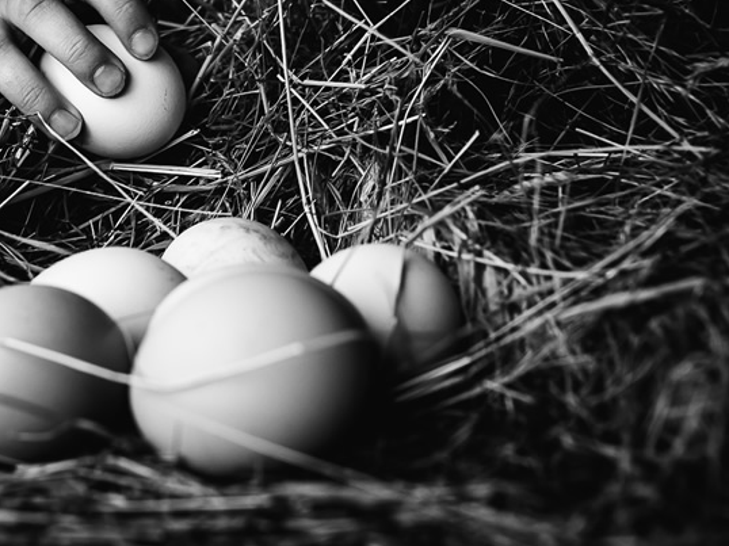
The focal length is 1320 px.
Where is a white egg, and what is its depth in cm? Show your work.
Position in the image: (250, 369)
Edges: (133, 404), (369, 336)
Size in the image = sqrt((369 - 133)**2 + (404 - 336)**2) = 246 px
True size ~ 4.6 cm
Distance from the camera = focal length * true size / size in the image = 1320 * 4.6 / 246 = 24.7 cm
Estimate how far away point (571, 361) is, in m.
0.256
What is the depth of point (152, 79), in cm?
36.0
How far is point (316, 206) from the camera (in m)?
0.349
